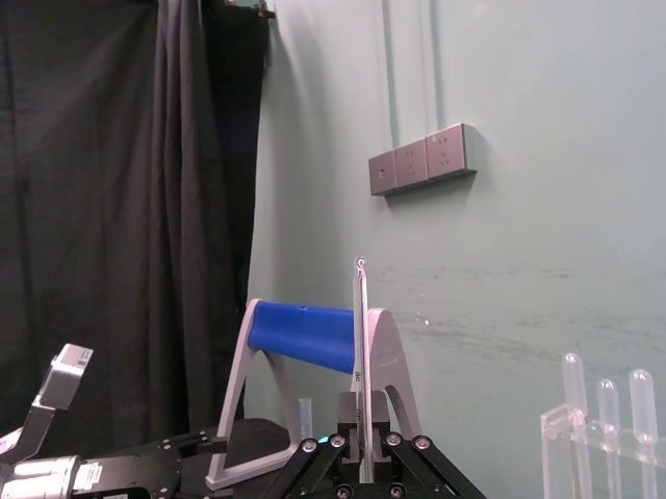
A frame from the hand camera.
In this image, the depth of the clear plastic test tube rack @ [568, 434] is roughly 33.2 cm.
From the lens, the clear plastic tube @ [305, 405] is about 59.3 cm away.
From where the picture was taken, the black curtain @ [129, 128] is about 119.7 cm away.
